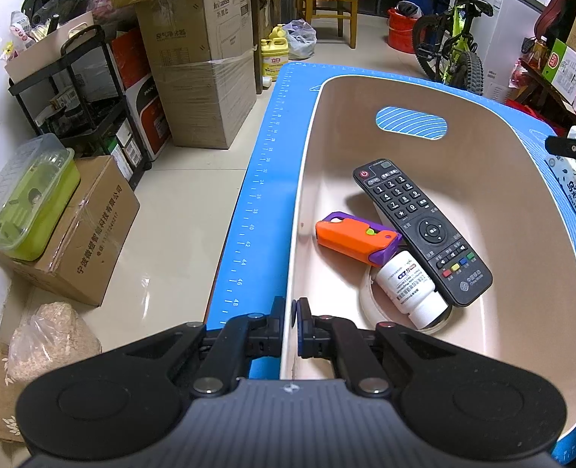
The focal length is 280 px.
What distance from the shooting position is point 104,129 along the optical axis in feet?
2.308

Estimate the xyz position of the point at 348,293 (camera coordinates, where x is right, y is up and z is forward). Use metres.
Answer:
(0.053, -0.052, 0.240)

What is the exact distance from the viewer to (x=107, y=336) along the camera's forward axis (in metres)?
0.636

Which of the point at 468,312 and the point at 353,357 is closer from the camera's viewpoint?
the point at 353,357

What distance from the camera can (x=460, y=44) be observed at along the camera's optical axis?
73.2 cm

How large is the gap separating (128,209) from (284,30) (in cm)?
133.7

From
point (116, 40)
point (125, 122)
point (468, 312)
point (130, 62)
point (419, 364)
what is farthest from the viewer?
point (125, 122)

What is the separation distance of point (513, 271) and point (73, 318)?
86.3cm

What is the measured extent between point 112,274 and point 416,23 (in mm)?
1969

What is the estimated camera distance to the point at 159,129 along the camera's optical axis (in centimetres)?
99.0

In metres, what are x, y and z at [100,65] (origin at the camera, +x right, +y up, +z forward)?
(-0.598, 0.537, 0.633)

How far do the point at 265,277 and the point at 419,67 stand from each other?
1993 millimetres

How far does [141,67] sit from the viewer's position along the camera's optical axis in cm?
75.5

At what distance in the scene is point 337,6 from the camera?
1.690 meters

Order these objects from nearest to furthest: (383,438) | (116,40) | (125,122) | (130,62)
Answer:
(383,438) < (116,40) < (130,62) < (125,122)

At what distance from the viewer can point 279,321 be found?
0.107 meters

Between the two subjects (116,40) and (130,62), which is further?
(130,62)

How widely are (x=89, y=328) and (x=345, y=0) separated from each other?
2.177 metres

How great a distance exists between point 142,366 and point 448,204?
0.336 metres

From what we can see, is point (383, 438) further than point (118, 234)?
No

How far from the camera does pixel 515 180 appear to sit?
20.3 centimetres

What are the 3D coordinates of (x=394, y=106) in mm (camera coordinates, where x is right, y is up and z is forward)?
(108, 130, 252)

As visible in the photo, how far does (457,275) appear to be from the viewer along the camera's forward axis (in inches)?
7.89
